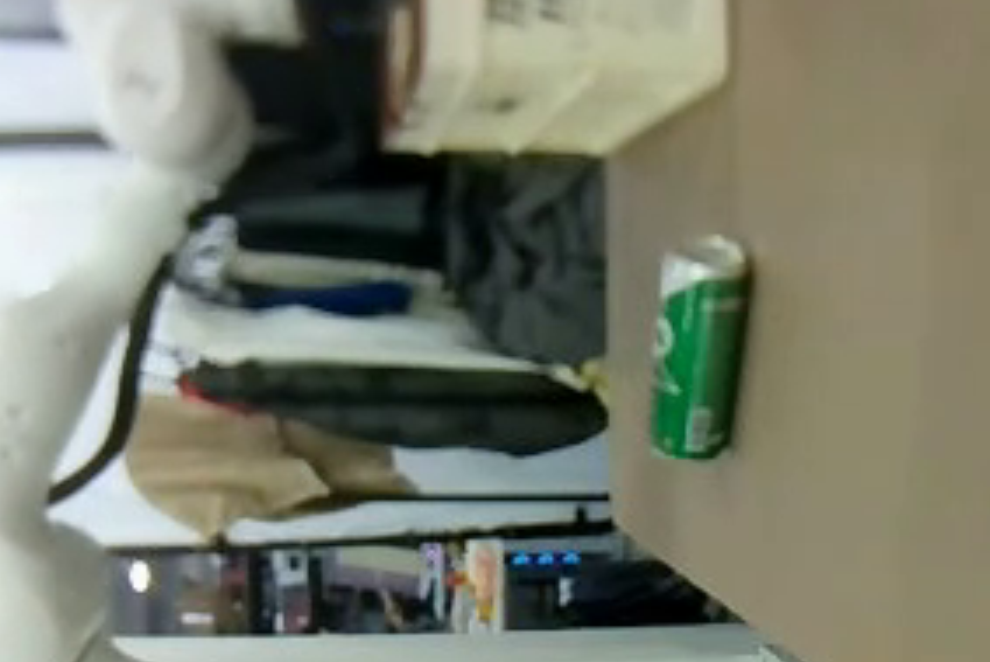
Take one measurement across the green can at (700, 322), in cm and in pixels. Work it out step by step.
Real size: about 13.9 cm
Opposite edges: (695, 458), (704, 241)
Size in pixels = sqrt((704 - 695)^2 + (458 - 241)^2) = 217 px
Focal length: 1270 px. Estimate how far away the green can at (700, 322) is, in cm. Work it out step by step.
Distance from the camera = focal length * real size / size in pixels = 1270 * 13.9 / 217 = 81.4 cm
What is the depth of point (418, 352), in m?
2.063
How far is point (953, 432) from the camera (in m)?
0.514
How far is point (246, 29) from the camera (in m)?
0.872
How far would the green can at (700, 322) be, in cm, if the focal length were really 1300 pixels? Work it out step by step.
Distance from the camera = focal length * real size / size in pixels = 1300 * 13.9 / 217 = 83.3 cm
